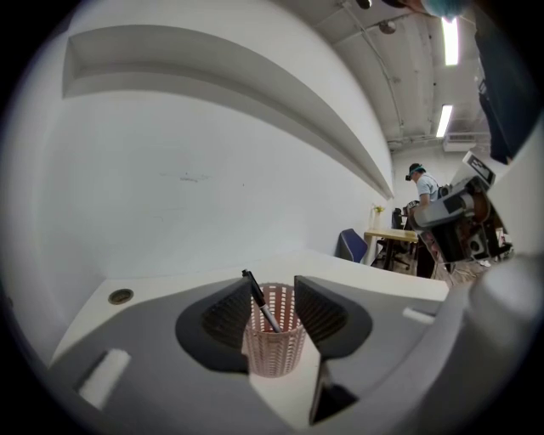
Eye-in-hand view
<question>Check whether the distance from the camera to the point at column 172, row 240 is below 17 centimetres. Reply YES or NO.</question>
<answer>NO</answer>
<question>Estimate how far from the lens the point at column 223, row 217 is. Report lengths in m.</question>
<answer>Around 0.393 metres</answer>
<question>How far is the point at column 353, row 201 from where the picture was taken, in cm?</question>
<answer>Around 105.3 centimetres</answer>
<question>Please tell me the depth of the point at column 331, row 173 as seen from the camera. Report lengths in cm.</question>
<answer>Around 79.4 centimetres</answer>
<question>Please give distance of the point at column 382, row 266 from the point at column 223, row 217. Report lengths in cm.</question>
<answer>Around 259.0 centimetres</answer>
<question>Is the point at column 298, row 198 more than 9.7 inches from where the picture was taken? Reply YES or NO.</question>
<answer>YES</answer>
